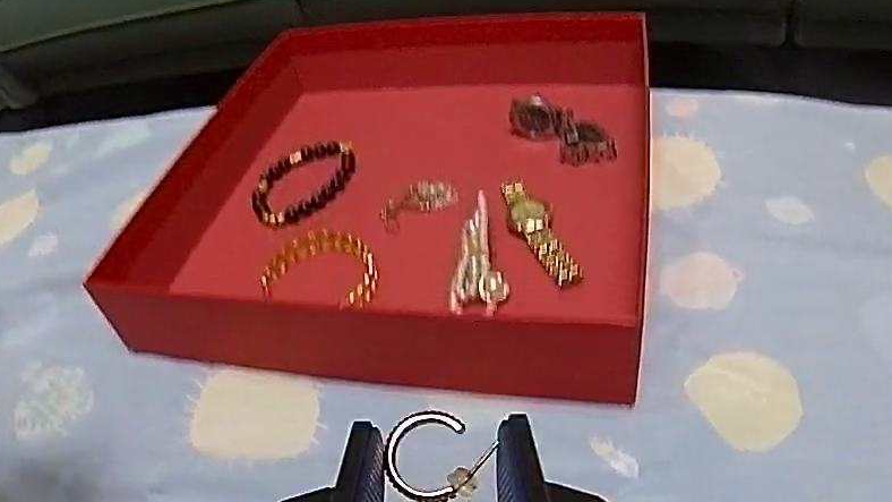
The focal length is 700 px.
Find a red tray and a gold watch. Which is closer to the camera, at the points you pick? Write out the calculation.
Red tray: pixel (420, 93), depth ≈ 44.6 cm
Gold watch: pixel (526, 215), depth ≈ 33.2 cm
Compare the depths: 33.2 < 44.6
Closer to the camera: gold watch
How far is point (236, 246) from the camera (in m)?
0.366
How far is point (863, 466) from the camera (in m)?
0.209
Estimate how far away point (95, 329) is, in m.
0.340
